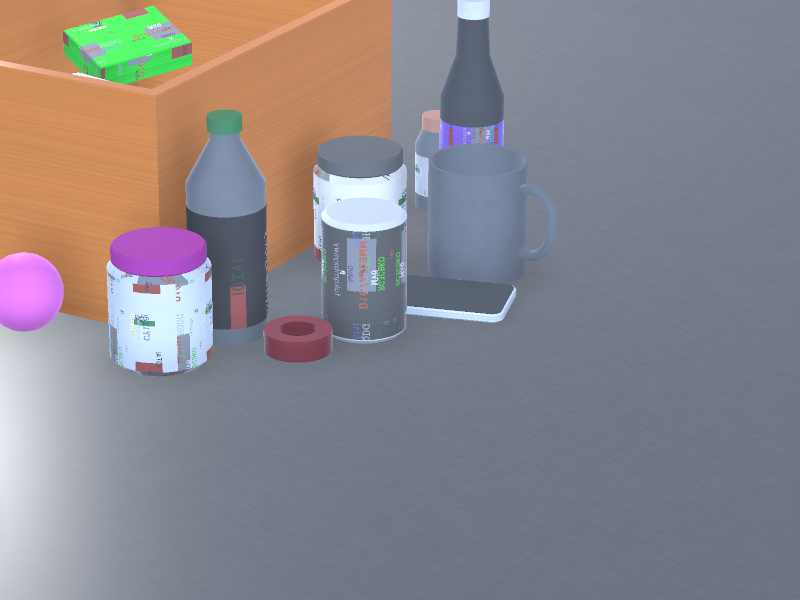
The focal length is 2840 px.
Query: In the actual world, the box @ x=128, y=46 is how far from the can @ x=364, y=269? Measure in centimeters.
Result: 41 cm
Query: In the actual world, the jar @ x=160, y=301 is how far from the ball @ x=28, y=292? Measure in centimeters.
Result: 14 cm
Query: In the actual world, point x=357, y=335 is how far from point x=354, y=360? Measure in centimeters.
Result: 3 cm
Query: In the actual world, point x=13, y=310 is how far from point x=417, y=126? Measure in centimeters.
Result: 68 cm
